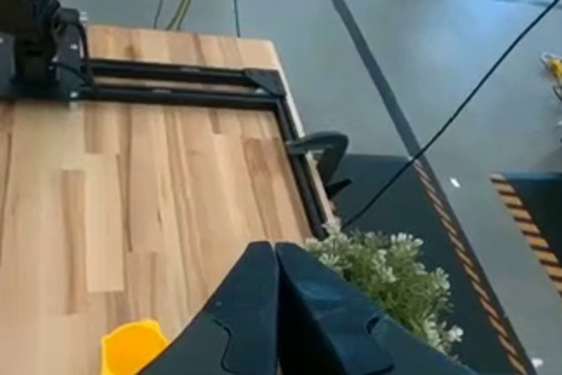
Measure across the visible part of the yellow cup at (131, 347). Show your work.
Actual size ≈ 7.0 cm
Edges: (101, 368), (160, 329)
Apparent size = √((160 - 101)² + (368 - 329)²) = 71 px
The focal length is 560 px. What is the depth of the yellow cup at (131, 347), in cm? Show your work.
Depth = focal length × actual size / apparent size = 560 × 7.0 / 71 = 55.2 cm
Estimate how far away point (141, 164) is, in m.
0.767
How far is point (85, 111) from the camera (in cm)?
80.6
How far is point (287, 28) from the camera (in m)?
2.714
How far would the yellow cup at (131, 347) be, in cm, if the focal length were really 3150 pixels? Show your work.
Depth = focal length × actual size / apparent size = 3150 × 7.0 / 71 = 310.6 cm
